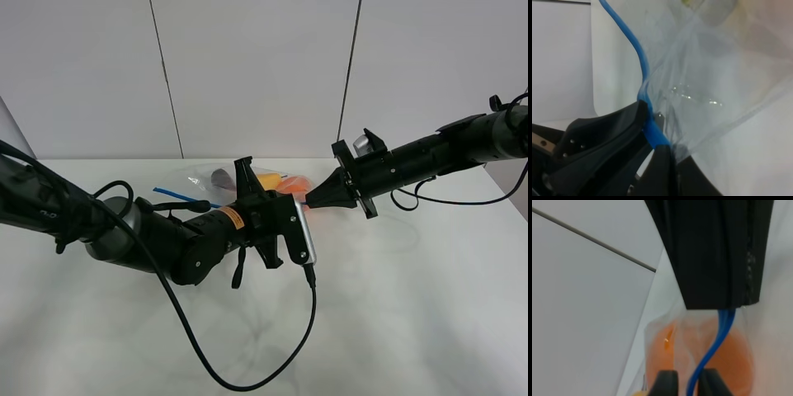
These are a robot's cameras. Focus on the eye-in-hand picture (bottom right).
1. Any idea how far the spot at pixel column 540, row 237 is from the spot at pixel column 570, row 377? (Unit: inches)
~8.2 inches
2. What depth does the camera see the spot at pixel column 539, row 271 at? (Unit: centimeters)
~53.9 centimeters
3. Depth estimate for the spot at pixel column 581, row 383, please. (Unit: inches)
~21.2 inches
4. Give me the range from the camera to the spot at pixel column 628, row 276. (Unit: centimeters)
~62.2 centimeters
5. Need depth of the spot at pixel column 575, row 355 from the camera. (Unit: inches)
~21.3 inches
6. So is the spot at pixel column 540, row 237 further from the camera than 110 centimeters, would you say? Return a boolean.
False
